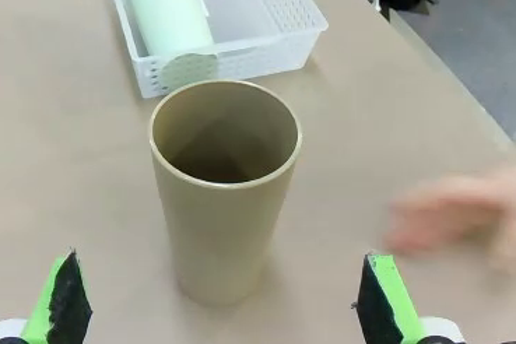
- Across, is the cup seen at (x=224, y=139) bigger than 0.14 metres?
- no
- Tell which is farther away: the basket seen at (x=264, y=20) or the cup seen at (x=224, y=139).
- the basket
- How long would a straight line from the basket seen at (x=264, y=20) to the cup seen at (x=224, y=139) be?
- 33.5 centimetres
